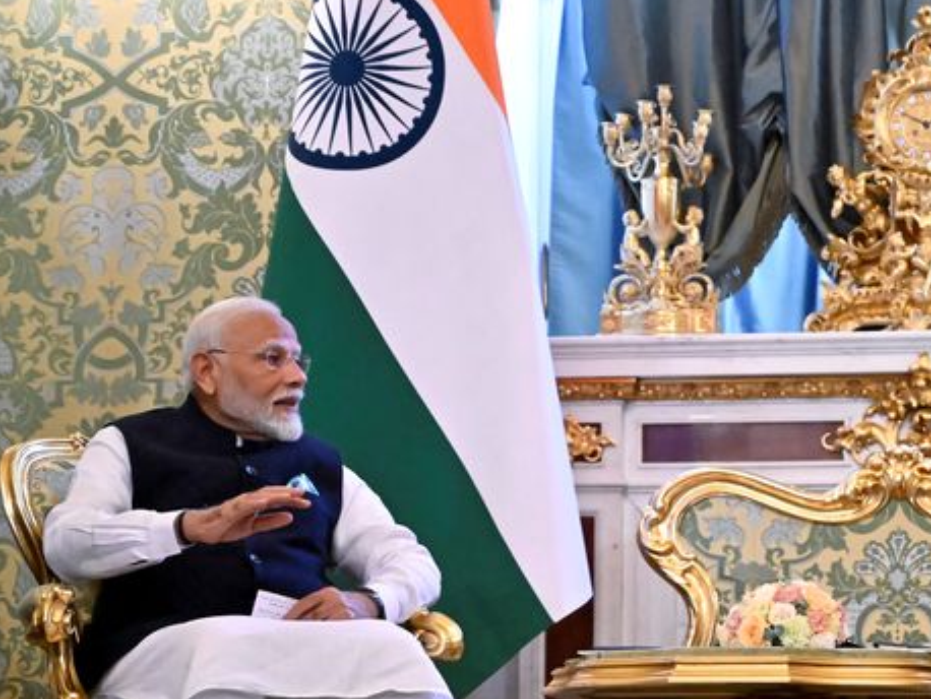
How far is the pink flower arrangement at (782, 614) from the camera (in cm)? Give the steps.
Edges: (718, 632), (847, 633)
Physical size ≈ 19.3 cm
Size in the image = √((847 − 718)² + (633 − 632)²) = 129 px
Focal length ≈ 4700 px
Distance = focal length × physical size / size in the image = 4700 × 19.3 / 129 = 703.2 cm
